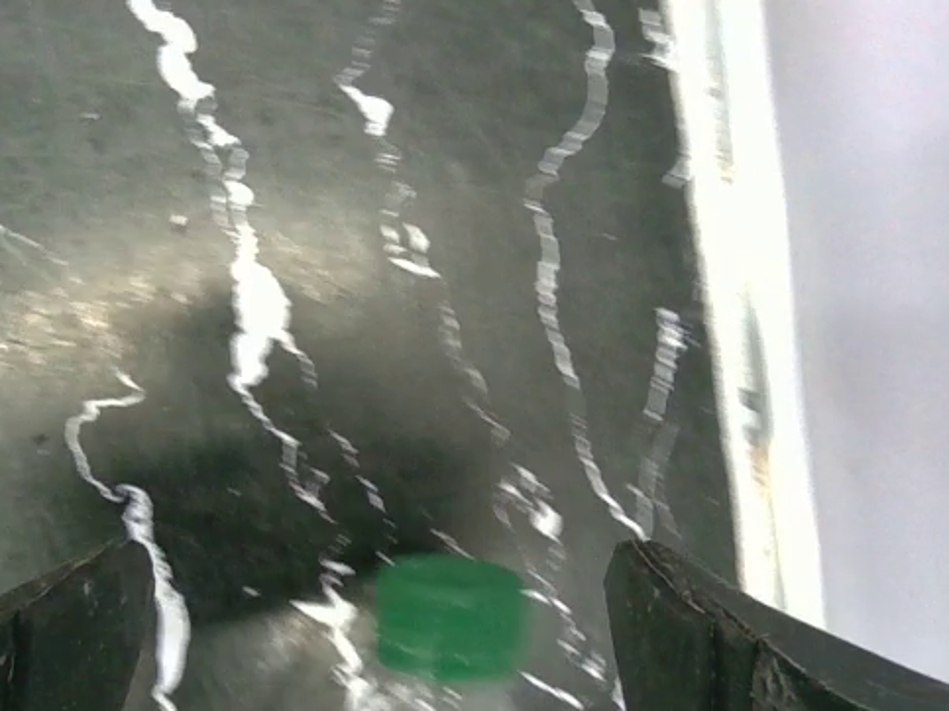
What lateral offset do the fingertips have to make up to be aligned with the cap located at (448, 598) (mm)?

Right by 14 mm.

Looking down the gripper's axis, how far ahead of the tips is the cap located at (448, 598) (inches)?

About 0.6 in.

